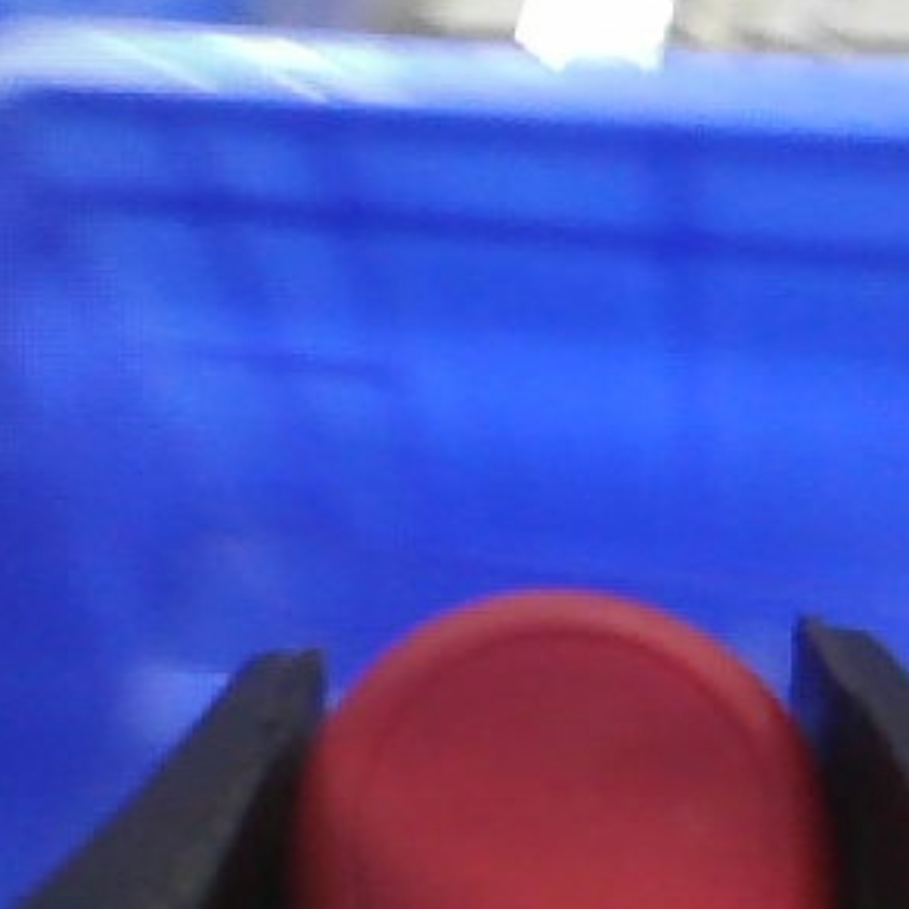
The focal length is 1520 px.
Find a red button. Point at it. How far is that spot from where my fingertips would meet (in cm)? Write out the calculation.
Where the fingertips would meet: pixel (569, 759), depth ≈ 11.7 cm
Red button: pixel (563, 873), depth ≈ 9.8 cm
Forward = object depth − fingertip depth = 9.8 − 11.7 = -1.9 cm
Right of the fingertips ≈ -0.1 cm
Down from the fingertips ≈ 0.2 cm
Total distance = √(forward² + right² + down²) = √((-1.9)² + (-0.1)² + 0.2²) = 1.9 cm
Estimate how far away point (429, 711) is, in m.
0.103
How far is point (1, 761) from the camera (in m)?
0.320
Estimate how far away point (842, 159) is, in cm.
25.8
